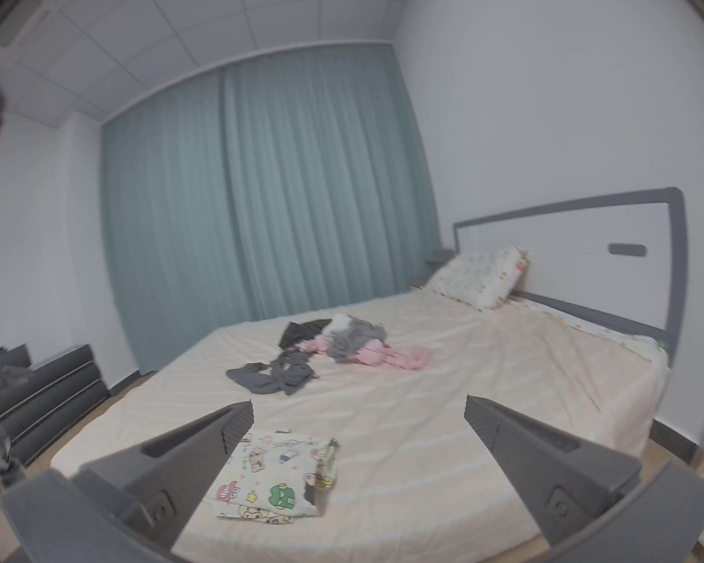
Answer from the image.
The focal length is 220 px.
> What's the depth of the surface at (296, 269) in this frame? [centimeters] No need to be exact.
183 cm
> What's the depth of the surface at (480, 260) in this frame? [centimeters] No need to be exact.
119 cm
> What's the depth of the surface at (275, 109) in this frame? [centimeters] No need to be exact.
164 cm
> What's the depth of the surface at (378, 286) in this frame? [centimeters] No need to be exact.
193 cm
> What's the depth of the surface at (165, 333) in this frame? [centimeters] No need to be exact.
176 cm
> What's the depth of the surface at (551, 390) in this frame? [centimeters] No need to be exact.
36 cm
